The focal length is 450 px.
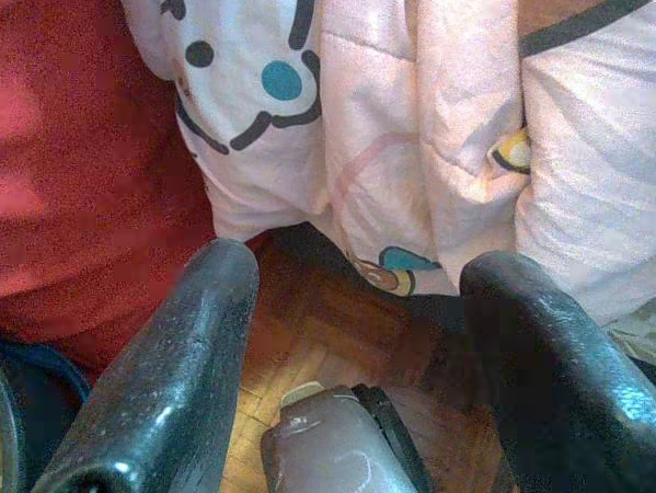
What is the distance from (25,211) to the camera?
31.1 centimetres

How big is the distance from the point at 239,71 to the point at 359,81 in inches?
3.31

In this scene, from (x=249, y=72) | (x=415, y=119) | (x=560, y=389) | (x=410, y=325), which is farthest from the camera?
(x=410, y=325)

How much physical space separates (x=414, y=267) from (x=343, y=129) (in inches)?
4.97

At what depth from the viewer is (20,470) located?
287mm

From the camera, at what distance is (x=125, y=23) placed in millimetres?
310

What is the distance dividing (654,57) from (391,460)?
19.9 centimetres

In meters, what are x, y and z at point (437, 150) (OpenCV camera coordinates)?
(0.056, -0.050, 0.229)

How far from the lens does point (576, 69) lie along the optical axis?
184mm

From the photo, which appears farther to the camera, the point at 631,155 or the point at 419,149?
the point at 419,149

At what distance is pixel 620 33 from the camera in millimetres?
175

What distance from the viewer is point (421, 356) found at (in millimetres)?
569

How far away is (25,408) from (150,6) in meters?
0.299

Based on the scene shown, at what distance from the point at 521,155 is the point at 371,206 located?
0.107 m

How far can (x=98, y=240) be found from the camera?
1.227 feet

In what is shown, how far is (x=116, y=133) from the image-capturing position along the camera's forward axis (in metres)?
0.342

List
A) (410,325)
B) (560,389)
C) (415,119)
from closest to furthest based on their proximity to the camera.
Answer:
(560,389)
(415,119)
(410,325)

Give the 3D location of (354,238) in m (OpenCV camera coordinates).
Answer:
(0.019, -0.006, 0.330)

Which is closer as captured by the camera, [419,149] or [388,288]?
[419,149]

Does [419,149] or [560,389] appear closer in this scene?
[560,389]

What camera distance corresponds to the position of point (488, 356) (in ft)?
0.295

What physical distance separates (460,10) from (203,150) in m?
0.206

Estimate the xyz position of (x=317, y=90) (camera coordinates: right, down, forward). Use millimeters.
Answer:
(-7, -94, 266)
